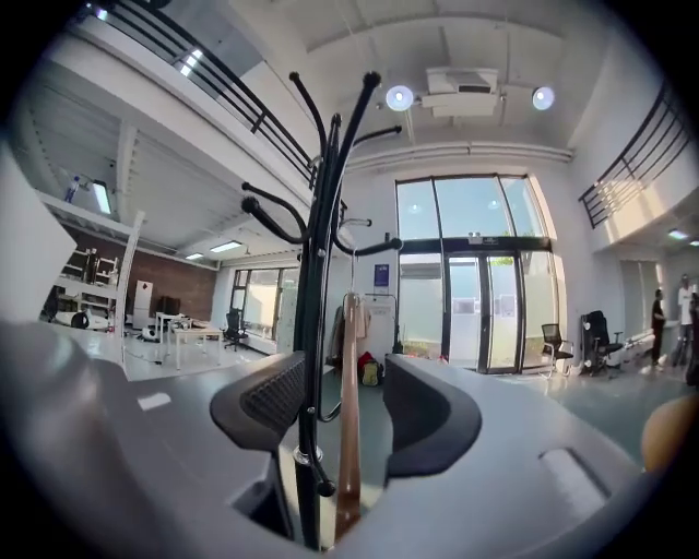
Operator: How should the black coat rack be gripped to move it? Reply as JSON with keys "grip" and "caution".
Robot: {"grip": "around the central upright", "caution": "keep it upright and avoid catching the curved hooks"}
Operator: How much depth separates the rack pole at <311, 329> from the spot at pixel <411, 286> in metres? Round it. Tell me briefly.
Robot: Depth-wise, the spot at pixel <411, 286> exceeds the rack pole at <311, 329> by 2.9 meters.
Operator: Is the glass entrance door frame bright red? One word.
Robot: No
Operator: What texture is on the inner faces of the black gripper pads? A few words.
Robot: Fine raised ridges or bumps
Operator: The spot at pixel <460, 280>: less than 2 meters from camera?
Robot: No.
